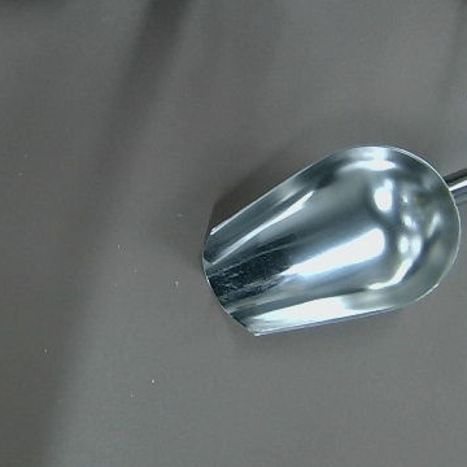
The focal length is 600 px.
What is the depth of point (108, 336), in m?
0.38
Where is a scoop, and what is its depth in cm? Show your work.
Pixel: (336, 241)
Edge pixels: (372, 146), (404, 305)
Size in the image = sqrt((404 - 372)^2 + (305 - 146)^2) = 162 px
Physical size: about 9.8 cm
Depth = focal length * physical size / size in the image = 600 * 9.8 / 162 = 36.3 cm
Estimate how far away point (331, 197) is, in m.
0.36
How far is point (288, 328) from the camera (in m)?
0.37
